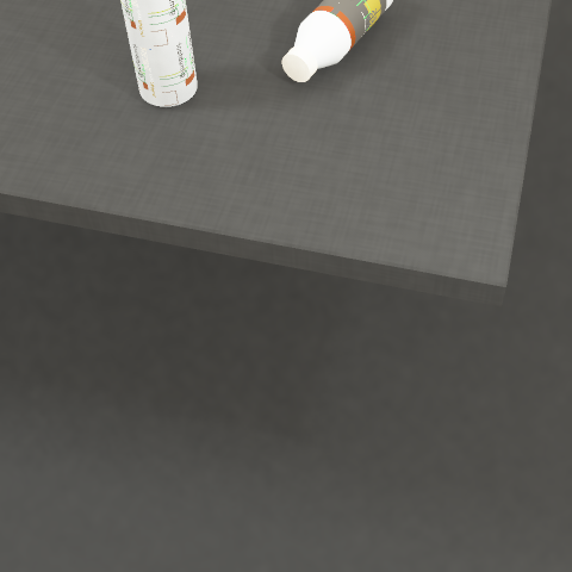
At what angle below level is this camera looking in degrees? 53°
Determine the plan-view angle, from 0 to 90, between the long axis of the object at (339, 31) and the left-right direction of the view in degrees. 57°
